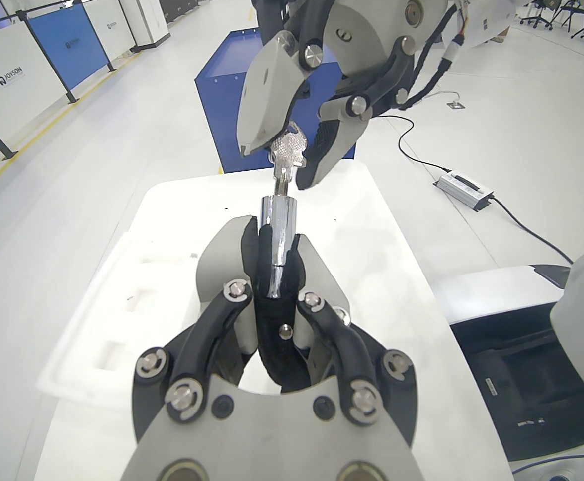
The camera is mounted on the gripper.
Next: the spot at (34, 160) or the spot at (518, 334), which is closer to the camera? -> The spot at (518, 334)
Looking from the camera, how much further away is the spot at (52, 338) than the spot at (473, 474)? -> 28.6 inches
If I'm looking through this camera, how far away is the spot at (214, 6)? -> 223.8 inches
